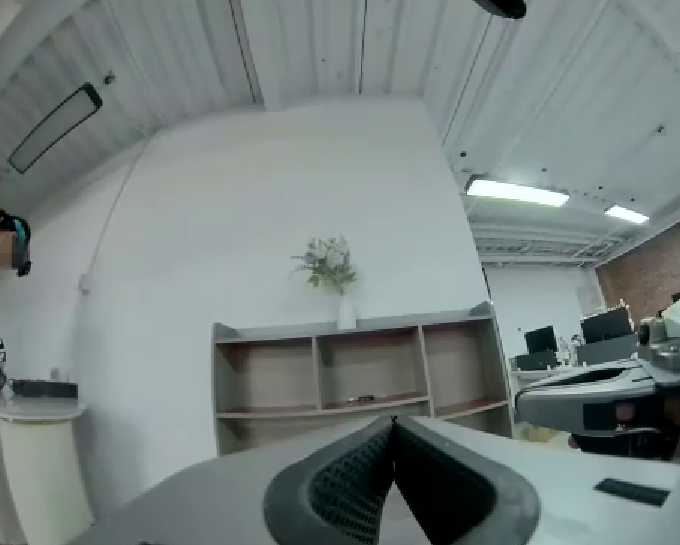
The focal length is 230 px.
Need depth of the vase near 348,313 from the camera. around 29.0 inches
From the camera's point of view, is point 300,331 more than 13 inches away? yes
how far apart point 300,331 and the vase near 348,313 around 7.7 inches
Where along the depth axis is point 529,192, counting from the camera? around 66.1 inches
